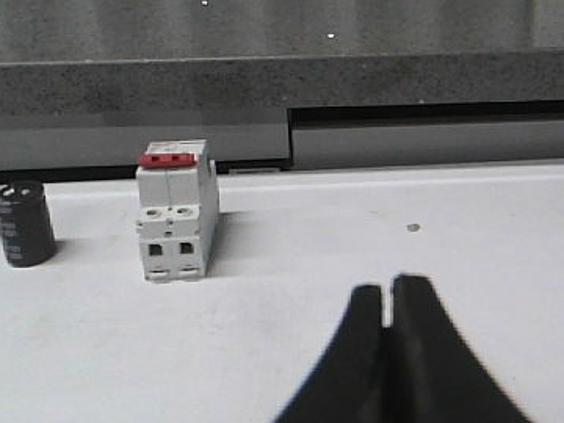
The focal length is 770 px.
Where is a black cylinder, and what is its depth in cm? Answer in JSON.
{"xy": [19, 206], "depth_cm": 46.7}
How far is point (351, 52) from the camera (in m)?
0.555
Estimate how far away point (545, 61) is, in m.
0.560
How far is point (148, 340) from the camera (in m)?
0.416
